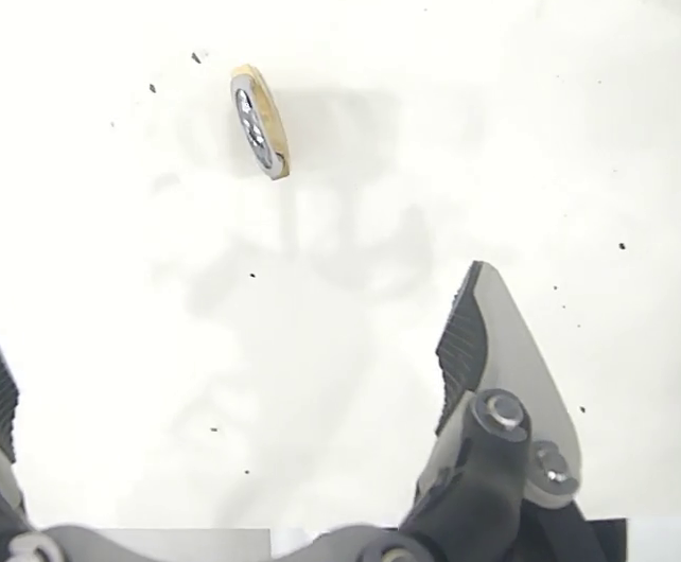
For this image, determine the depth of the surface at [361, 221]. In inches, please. Close to 9 inches.
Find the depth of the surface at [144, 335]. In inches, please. It's roughly 10 inches from the lens.
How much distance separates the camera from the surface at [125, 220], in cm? 23 centimetres or so.
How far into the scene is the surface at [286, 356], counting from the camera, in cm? Its depth is about 26 centimetres.
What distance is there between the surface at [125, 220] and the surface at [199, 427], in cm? They're about 12 centimetres apart.
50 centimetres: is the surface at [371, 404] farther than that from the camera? No.
